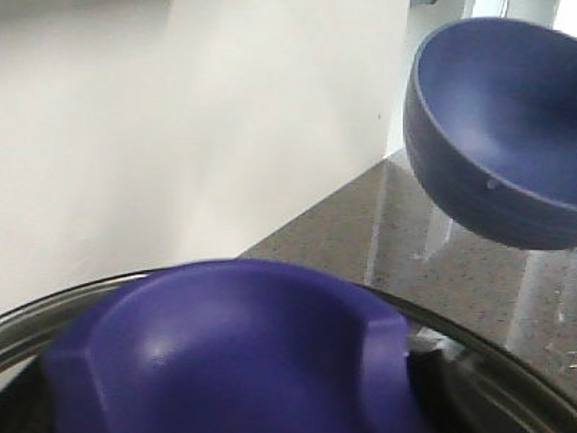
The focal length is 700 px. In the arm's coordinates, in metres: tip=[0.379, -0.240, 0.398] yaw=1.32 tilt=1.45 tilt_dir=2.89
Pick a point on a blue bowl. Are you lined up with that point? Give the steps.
Blue bowl: pixel (516, 150)
Where the gripper would land if lowered vertically: (242, 397)
Gap right in the image ≈ 0.175 m
Gap up in the image ≈ 0.316 m
Image right, in the arm's axes = (cos(yaw), sin(yaw)) = (cos(1.32), sin(1.32)) = (0.248, 0.969)
Image up, in the arm's axes = (-sin(yaw), cos(yaw)) = (-0.969, 0.248)
Move = gap right * image right + gap up * image up = 0.175 * (0.248, 0.969) + 0.316 * (-0.969, 0.248) = (-0.263, 0.248) m
Target = tip + move = (0.379, -0.240) + (-0.263, 0.248) = (0.116, 0.008) m
Distance to move = sqrt((-0.263)^2 + 0.248^2) = 0.361 m
Lined up (within 0.02 m)? 0.361 >= 0.02, so no
